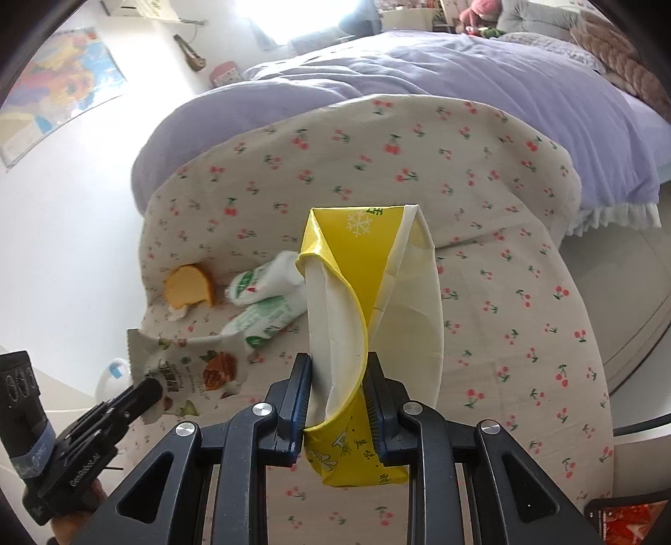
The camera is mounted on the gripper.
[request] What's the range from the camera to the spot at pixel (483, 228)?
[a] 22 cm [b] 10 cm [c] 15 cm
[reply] a
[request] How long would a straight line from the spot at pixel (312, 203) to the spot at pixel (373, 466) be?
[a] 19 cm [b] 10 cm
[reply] a
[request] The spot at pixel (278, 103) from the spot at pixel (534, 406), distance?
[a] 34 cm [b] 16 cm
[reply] a
